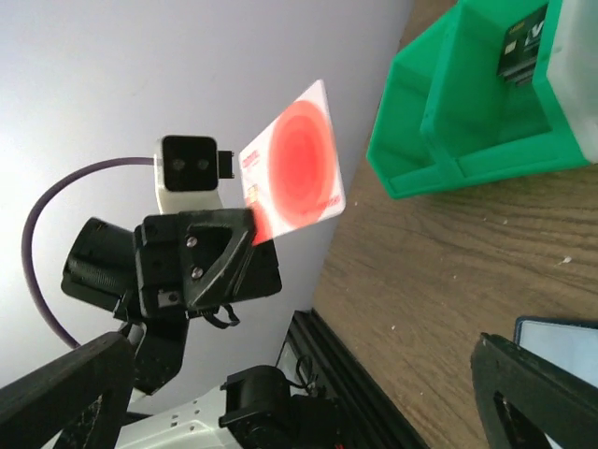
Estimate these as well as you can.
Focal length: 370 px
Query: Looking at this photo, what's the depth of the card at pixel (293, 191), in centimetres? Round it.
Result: 16
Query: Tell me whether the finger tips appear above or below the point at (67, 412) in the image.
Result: above
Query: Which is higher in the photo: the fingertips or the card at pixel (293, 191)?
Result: the card at pixel (293, 191)
